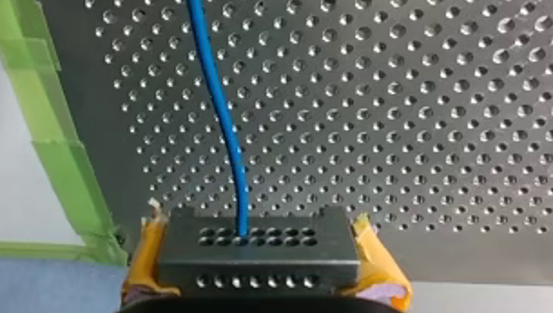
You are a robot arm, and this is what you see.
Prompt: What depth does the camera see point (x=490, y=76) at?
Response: about 34.8 cm

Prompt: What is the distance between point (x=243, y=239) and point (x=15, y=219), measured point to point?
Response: about 46.1 cm

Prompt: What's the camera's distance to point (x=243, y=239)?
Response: about 11.9 cm

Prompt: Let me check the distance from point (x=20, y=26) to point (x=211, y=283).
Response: about 31.8 cm

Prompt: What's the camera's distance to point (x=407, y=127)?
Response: about 38.1 cm

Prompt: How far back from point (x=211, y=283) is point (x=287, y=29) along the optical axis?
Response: about 22.9 cm

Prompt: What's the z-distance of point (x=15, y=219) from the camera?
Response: about 51.0 cm

